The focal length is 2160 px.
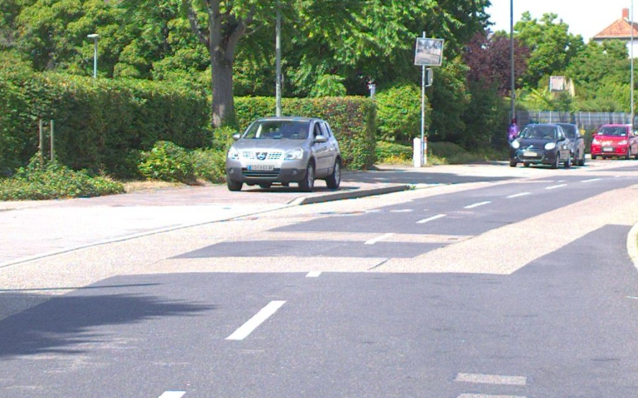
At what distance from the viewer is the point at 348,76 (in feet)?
242

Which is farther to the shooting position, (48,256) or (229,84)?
(229,84)

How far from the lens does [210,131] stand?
55055 mm

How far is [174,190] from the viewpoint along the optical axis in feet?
132

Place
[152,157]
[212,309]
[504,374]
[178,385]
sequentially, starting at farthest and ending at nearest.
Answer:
[152,157], [212,309], [504,374], [178,385]

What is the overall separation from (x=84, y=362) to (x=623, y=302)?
18.9 ft

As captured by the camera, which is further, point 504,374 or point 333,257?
point 333,257

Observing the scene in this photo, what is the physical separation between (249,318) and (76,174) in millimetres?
26140

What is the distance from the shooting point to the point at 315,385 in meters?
11.8

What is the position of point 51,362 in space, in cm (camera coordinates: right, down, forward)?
(-159, 96, 1286)

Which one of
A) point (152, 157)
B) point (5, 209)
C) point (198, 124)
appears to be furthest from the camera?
point (198, 124)

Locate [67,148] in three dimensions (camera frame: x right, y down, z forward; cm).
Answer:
(-493, -97, 4231)

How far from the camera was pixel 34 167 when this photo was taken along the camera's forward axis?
136ft

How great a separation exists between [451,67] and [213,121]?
25.8 m

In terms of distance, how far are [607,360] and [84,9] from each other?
65.6m

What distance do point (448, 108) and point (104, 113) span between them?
28.8m

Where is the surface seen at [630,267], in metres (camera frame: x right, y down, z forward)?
(3.05, 0.67, 21.10)

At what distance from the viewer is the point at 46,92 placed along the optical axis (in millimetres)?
43745

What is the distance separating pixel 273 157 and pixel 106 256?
70.7ft

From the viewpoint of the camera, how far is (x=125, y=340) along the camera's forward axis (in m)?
14.2

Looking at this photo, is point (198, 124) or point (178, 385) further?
point (198, 124)

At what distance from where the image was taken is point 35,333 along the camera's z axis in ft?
48.3

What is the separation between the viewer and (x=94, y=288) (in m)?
18.4
